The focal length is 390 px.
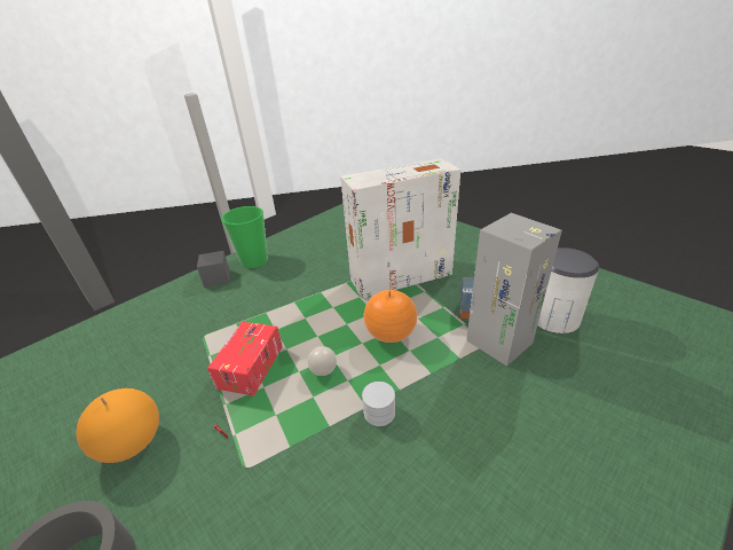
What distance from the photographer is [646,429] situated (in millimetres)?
446

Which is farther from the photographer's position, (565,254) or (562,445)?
(565,254)

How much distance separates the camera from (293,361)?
0.563 metres

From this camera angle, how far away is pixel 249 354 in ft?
1.707

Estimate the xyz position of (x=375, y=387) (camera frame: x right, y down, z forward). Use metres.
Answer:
(0.010, 0.138, 0.472)

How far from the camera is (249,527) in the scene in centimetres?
38.4

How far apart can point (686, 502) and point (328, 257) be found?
62.9 centimetres

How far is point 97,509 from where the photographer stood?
1.182ft

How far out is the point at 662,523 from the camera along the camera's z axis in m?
0.367

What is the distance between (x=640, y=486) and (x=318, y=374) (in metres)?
0.375

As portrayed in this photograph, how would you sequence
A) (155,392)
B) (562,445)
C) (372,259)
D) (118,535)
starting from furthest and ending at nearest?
(372,259), (155,392), (562,445), (118,535)

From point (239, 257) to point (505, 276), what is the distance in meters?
0.516

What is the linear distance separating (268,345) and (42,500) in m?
0.285

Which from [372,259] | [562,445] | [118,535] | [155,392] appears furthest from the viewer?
[372,259]

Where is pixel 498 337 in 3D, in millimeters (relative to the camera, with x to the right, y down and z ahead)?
(178, 84, 522)

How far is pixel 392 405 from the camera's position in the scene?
18.00 inches

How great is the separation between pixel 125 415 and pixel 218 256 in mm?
365

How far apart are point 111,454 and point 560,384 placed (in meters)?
0.536

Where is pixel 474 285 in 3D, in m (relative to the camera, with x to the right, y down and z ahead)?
(0.145, 0.015, 0.518)

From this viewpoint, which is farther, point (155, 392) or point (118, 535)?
point (155, 392)

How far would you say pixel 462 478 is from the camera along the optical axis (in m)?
0.412

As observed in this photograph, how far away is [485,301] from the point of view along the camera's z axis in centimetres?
51.5
